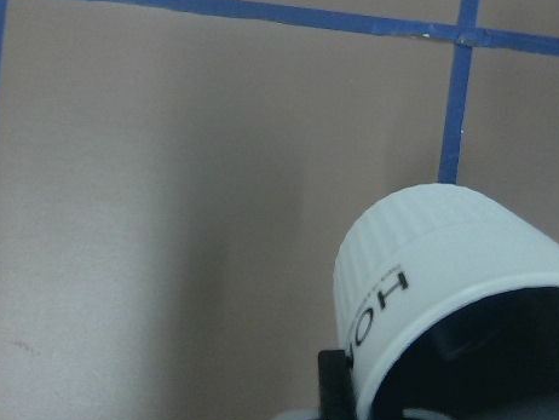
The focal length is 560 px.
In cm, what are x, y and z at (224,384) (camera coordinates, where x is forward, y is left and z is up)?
(29.9, 2.8, -9.1)

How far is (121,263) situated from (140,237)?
1.6cm

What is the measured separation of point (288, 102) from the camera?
0.956ft

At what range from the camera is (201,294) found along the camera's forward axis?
296 millimetres

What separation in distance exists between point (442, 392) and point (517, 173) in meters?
0.14

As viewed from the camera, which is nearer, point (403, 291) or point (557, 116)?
point (403, 291)

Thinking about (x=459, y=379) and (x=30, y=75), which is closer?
(x=459, y=379)

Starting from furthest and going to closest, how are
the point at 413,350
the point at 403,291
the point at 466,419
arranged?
the point at 413,350 > the point at 466,419 > the point at 403,291

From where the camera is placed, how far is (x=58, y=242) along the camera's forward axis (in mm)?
294

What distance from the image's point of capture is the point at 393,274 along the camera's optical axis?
15.2 cm

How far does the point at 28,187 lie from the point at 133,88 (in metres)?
0.07

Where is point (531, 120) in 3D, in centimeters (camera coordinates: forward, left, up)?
(29.3, -13.5, 4.8)

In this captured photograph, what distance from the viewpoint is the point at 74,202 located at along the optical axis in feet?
0.96

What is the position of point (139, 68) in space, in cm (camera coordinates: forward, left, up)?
(29.0, 7.2, 7.3)

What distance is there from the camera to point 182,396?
0.980 feet

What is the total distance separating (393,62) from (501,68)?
5.8 centimetres

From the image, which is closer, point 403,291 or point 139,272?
point 403,291

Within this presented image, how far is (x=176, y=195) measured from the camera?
293 mm

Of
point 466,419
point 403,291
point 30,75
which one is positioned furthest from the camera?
point 30,75

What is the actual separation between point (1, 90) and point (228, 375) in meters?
0.19

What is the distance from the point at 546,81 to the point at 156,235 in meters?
0.22

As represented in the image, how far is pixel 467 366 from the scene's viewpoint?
0.718 ft

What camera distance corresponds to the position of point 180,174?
0.961 feet
